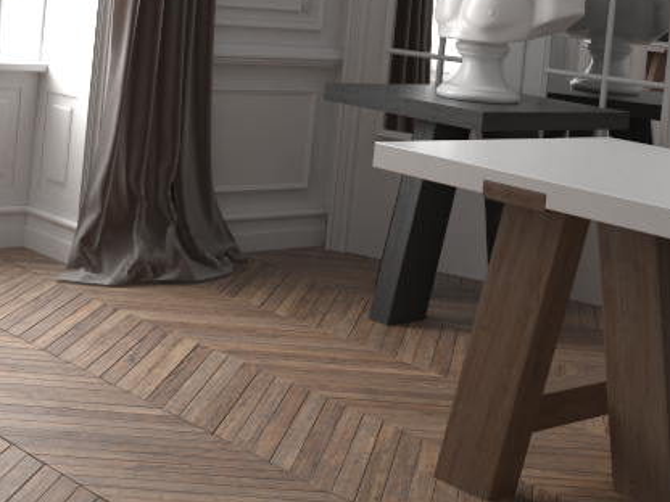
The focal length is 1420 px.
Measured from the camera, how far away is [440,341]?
15.1 ft

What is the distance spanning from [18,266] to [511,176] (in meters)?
2.58

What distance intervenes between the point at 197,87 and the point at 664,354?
2.51 m

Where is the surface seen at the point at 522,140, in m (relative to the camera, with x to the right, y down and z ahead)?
(0.49, -0.28, 3.68)

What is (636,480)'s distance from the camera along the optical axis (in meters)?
3.36

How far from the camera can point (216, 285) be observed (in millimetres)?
5111

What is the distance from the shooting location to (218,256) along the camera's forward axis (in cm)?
537

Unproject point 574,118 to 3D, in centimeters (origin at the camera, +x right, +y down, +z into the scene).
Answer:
(79, -43, 467)

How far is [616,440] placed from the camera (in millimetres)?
3396

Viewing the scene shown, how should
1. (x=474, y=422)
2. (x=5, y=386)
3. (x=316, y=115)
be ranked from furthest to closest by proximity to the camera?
(x=316, y=115) → (x=5, y=386) → (x=474, y=422)

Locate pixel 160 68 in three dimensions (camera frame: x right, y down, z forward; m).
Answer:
(-0.63, -0.66, 5.15)

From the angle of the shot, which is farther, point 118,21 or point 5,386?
point 118,21

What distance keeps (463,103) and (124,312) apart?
4.13 ft

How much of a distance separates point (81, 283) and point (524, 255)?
222 centimetres

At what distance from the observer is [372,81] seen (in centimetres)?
571

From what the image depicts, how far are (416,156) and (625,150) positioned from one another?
70 centimetres

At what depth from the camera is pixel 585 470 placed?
3.53 metres

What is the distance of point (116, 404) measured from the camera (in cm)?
375

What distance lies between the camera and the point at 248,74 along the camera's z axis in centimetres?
556

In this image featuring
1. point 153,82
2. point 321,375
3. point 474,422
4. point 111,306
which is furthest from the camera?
point 153,82

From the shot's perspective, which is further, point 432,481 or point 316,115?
point 316,115

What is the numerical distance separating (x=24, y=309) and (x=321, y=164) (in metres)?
1.69

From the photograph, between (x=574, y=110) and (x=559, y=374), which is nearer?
(x=559, y=374)
